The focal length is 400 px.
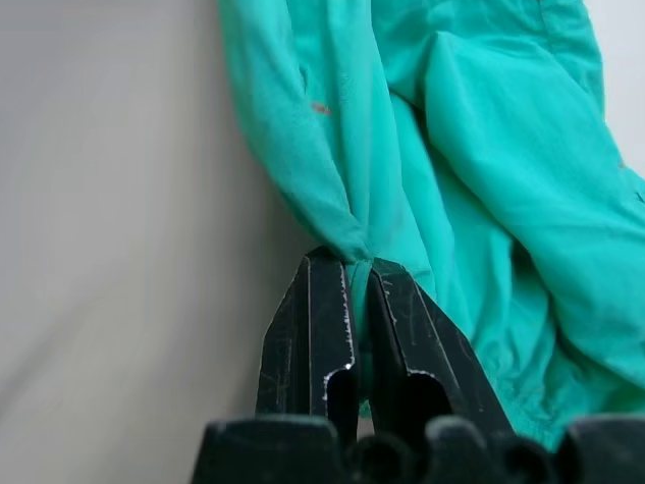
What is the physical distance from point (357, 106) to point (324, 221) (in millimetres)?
29

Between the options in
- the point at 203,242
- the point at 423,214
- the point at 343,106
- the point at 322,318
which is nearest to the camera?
the point at 322,318

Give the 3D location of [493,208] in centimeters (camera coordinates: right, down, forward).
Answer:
(6.0, -1.2, 14.0)

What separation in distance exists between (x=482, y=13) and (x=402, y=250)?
11.6cm

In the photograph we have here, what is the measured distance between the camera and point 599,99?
0.571ft

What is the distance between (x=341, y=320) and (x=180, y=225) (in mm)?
111

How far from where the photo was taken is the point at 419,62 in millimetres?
146

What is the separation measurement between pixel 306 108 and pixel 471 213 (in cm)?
8.4

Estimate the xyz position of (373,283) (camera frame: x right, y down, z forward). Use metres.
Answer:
(0.010, 0.008, 0.076)

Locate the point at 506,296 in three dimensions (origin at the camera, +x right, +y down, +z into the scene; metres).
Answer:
(0.061, 0.018, 0.134)

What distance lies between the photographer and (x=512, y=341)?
0.136 metres

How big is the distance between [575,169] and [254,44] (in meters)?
0.126

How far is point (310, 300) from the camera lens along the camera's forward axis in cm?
7.1

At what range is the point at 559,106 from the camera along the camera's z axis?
0.503ft

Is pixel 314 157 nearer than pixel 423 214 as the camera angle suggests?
Yes

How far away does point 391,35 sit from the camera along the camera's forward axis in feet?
0.474

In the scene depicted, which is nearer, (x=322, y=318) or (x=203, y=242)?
(x=322, y=318)

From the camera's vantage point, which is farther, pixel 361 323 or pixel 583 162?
pixel 583 162

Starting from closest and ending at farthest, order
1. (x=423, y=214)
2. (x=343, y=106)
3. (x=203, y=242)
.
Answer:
1. (x=343, y=106)
2. (x=423, y=214)
3. (x=203, y=242)

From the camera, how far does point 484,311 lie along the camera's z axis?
0.135m

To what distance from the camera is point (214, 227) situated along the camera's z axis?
0.538 ft

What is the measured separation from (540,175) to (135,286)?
0.155 meters

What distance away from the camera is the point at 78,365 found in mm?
141
